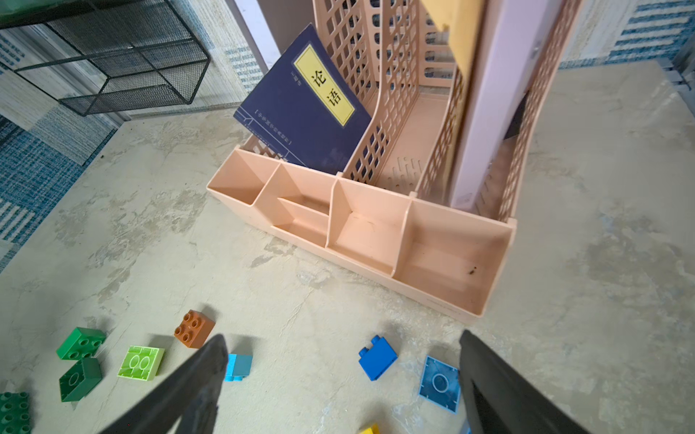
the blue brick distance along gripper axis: 8.6 cm
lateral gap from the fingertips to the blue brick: 3.0 cm right
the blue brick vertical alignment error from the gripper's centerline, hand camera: 12.3 cm down
